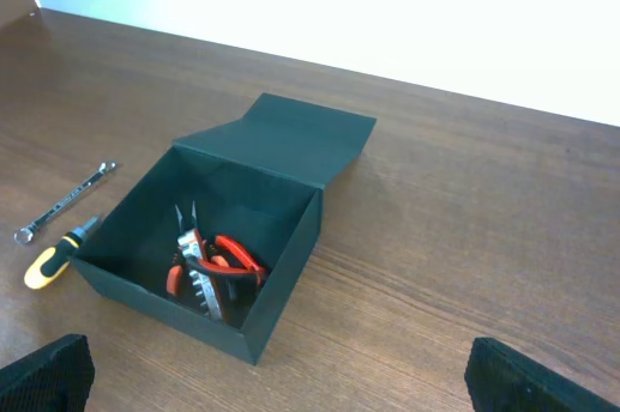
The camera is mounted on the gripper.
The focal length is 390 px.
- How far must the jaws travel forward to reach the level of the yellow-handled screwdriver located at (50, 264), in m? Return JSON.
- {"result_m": 0.306}
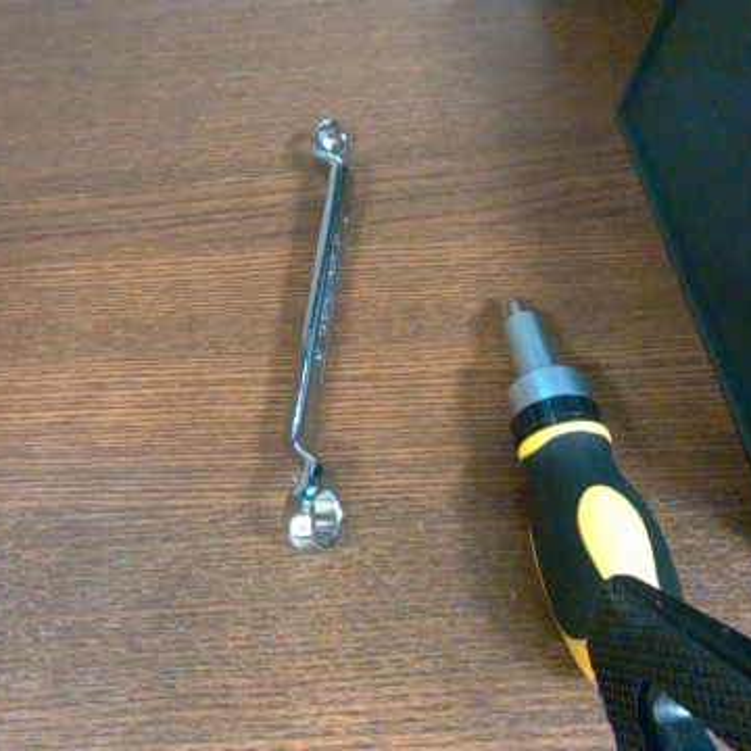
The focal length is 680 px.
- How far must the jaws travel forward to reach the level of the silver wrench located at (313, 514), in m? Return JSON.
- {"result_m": 0.086}
